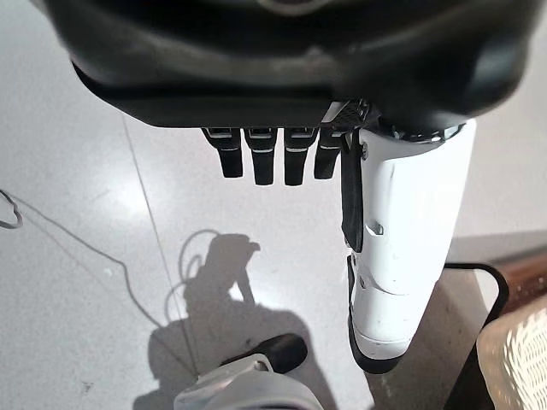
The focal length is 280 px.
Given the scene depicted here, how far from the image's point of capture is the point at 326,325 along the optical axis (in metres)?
0.61

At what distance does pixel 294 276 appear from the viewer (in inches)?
24.79

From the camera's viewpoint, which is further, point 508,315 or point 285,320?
point 285,320

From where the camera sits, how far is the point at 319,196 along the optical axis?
700 millimetres

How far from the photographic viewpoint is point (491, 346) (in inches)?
10.57

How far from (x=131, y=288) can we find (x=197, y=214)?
0.20 m

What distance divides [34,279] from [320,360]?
0.60 metres

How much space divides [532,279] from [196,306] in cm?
55.3

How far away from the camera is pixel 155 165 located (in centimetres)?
64.9

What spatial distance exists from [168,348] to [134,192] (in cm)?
33.7

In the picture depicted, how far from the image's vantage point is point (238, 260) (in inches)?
24.33

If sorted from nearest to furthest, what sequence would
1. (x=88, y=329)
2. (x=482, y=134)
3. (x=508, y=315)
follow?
(x=508, y=315) < (x=88, y=329) < (x=482, y=134)

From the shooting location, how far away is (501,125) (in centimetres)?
81.2

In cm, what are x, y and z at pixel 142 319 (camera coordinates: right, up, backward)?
(-27.6, -23.8, -55.1)

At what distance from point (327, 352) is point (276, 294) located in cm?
16.4

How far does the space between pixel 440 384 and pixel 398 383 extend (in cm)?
10.1

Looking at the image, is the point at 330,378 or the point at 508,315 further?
the point at 330,378

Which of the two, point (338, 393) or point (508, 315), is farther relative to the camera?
point (338, 393)

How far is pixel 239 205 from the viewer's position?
65.7cm

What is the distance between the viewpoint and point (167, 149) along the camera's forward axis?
667 millimetres

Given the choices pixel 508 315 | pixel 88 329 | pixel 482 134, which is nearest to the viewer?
pixel 508 315

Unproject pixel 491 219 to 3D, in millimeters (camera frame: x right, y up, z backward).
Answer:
(552, -49, -716)

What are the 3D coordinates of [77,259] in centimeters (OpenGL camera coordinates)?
(-41.4, -11.8, -56.2)
